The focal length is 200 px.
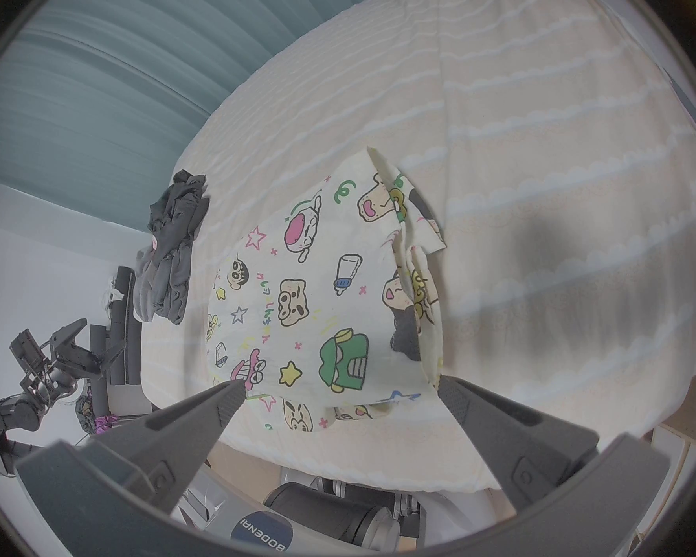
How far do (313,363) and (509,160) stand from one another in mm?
250

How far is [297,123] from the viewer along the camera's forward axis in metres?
0.315

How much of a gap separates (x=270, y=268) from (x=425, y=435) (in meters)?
0.212

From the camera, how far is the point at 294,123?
32.1 centimetres

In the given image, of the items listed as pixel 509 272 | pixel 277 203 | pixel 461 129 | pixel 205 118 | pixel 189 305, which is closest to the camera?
pixel 509 272

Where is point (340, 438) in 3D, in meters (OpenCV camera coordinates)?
(-0.005, 0.157, 0.168)

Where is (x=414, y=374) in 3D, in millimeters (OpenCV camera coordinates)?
(38, 55, 108)

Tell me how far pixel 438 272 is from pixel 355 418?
0.136 m

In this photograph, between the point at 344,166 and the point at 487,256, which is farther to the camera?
the point at 344,166

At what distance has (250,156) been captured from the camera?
0.375 m

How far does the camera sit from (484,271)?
144 mm

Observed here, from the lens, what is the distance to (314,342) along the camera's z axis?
162 mm

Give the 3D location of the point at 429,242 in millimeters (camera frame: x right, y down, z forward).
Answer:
(64, -28, 154)

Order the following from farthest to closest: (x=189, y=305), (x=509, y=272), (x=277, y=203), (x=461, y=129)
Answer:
(x=189, y=305)
(x=277, y=203)
(x=461, y=129)
(x=509, y=272)

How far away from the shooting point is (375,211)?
16.2cm

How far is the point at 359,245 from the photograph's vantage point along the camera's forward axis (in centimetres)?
16.6

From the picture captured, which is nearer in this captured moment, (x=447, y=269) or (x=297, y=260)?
(x=447, y=269)

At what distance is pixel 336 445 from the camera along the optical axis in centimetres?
16.9

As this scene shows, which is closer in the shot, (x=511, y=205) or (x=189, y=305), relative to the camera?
(x=511, y=205)

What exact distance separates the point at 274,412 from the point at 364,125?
0.363m

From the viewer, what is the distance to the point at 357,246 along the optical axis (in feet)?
0.548

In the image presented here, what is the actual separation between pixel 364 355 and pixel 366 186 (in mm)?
131

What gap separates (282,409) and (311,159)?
1.038 feet
